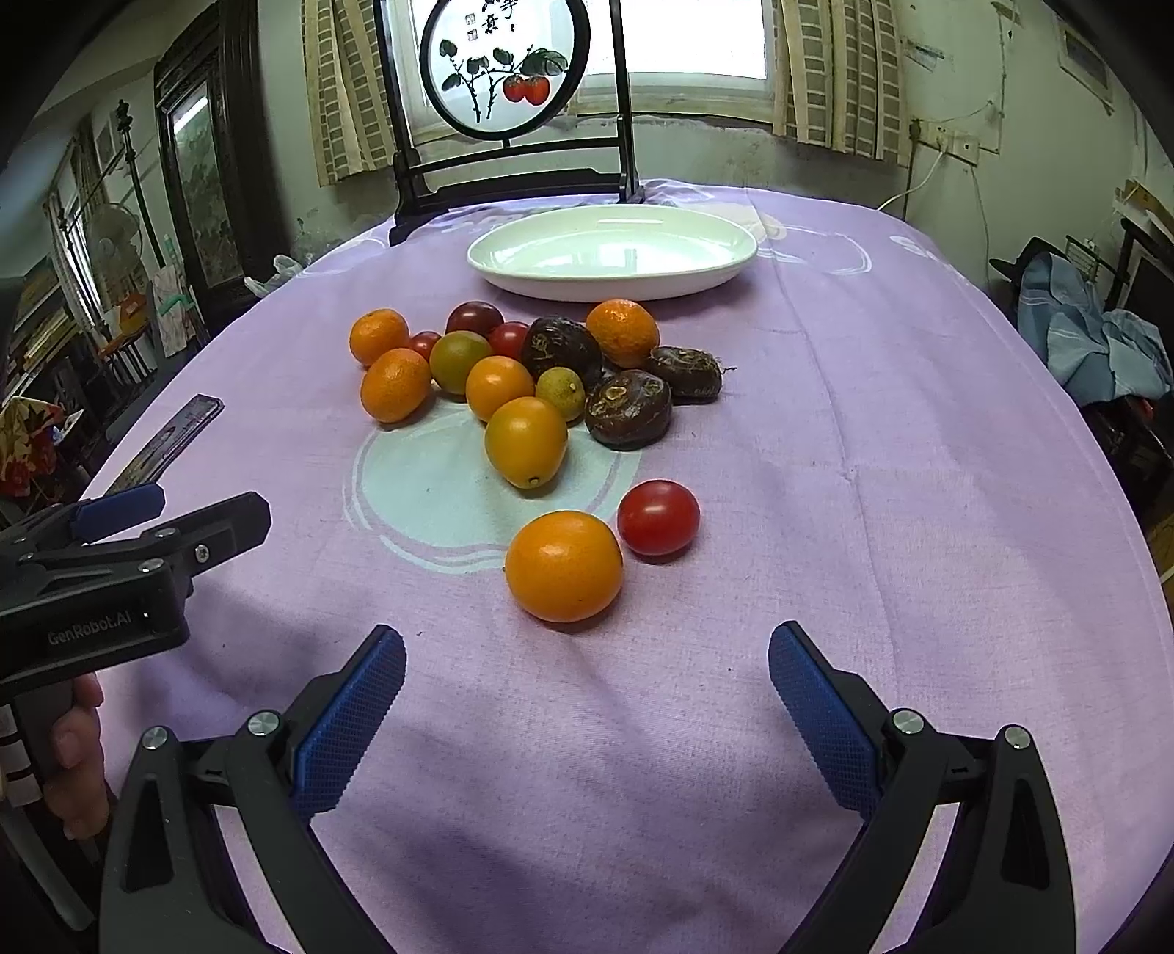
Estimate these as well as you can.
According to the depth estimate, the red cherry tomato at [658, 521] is 16.0 centimetres from the camera.
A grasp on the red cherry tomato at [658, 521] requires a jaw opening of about 3.0 centimetres.
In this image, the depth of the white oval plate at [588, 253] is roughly 39.2 centimetres.
